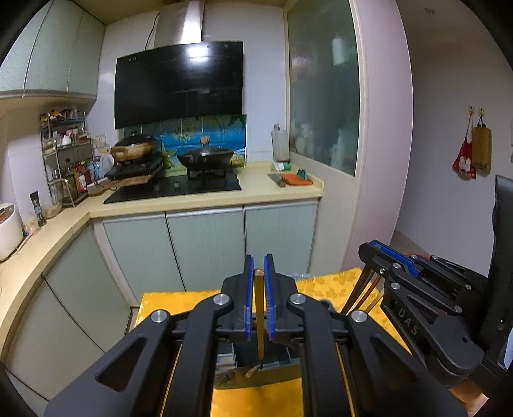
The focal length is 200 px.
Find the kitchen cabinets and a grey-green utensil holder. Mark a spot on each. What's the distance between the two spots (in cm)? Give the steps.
Kitchen cabinets: pixel (205, 250), depth ≈ 96.0 cm
Grey-green utensil holder: pixel (273, 369), depth ≈ 21.8 cm
Difference in the image plane ≈ 27.8 cm
Depth difference = 96.0 - 21.8 = 74.2 cm
Distance = sqrt(difference in the image plane^2 + depth difference^2) = sqrt(27.8^2 + 74.2^2) = 79.2 cm
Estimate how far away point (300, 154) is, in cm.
118.8
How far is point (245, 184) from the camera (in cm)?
103.5
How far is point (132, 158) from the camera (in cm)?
87.3
